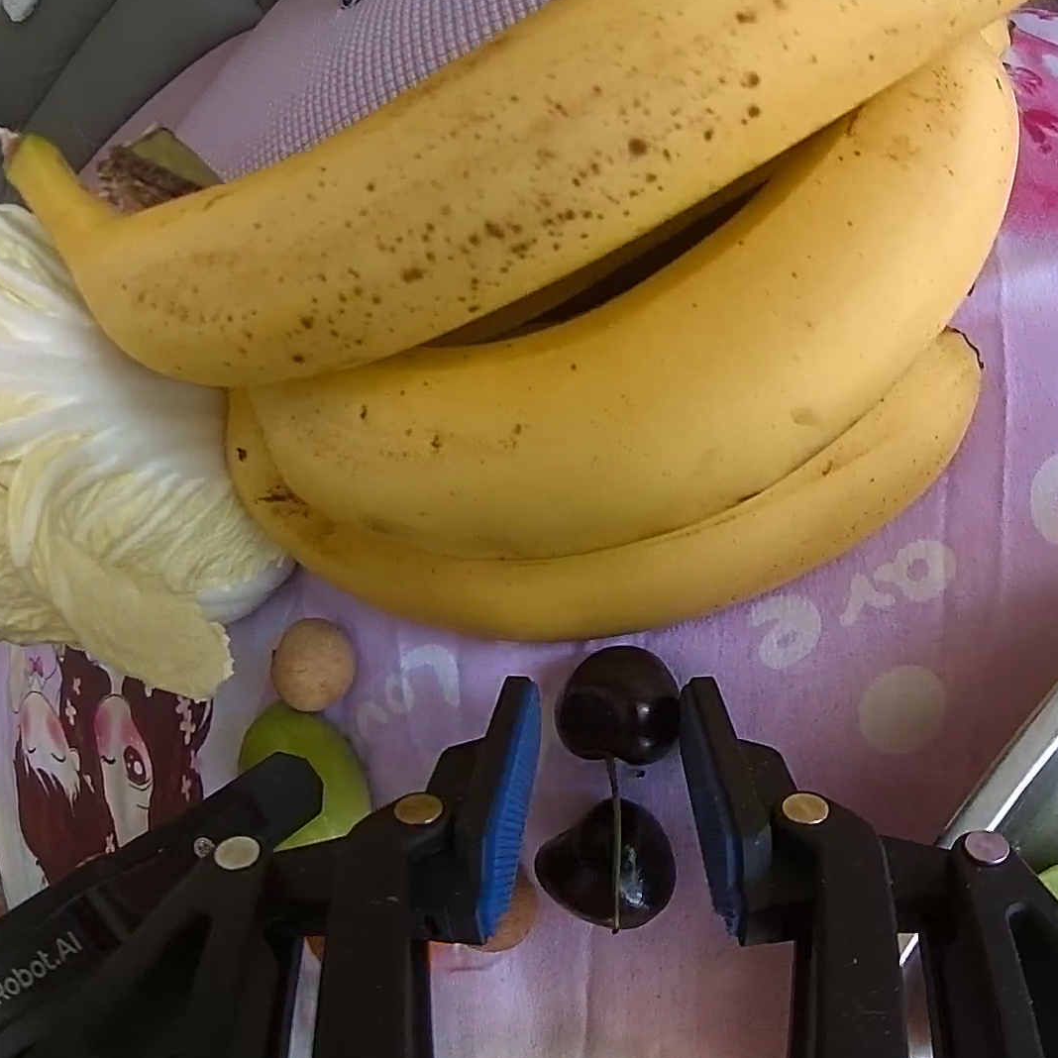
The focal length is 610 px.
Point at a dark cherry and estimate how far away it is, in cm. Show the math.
Pixel: (620, 695)
Edges: (611, 759), (627, 645)
Size in the image = sqrt((627 - 611)^2 + (759 - 645)^2) = 115 px
Physical size ≈ 2.4 cm
Distance from the camera = focal length * physical size / size in the image = 610 * 2.4 / 115 = 12.7 cm
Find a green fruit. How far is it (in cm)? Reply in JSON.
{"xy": [279, 727], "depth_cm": 15.0}
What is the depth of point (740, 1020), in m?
0.110
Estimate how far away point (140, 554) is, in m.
0.105
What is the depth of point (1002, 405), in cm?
11.9
